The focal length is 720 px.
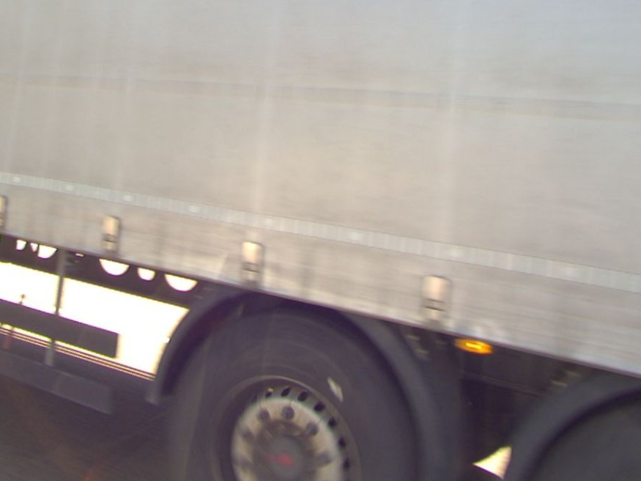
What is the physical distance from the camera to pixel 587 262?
2.05 metres

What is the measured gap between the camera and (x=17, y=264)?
12.0ft

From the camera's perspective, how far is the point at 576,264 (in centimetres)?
208

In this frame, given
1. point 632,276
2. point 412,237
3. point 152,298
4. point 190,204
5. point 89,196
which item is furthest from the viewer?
point 152,298

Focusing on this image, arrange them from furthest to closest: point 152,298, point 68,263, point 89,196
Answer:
1. point 68,263
2. point 152,298
3. point 89,196

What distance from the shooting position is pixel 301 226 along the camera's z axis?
7.96ft

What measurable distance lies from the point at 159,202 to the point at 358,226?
83cm

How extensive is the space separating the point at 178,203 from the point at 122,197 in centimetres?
27

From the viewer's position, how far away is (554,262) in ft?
6.91

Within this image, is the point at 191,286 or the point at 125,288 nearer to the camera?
the point at 191,286

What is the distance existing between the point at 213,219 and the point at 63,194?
2.46ft

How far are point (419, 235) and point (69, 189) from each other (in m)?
1.53

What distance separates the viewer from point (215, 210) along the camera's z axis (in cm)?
261

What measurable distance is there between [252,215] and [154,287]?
88 cm

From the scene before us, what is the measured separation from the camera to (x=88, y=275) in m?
3.53

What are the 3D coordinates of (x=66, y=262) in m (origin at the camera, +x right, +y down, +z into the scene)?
(-1.29, 0.11, 3.55)

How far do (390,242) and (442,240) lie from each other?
157 millimetres

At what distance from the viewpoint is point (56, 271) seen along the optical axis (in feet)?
12.2

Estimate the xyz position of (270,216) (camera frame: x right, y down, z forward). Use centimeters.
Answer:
(-18, -8, 250)

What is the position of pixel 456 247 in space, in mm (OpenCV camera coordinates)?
(388, 16, 2191)

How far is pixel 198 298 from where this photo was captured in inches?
119

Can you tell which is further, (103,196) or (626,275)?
(103,196)

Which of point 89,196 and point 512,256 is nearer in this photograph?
point 512,256
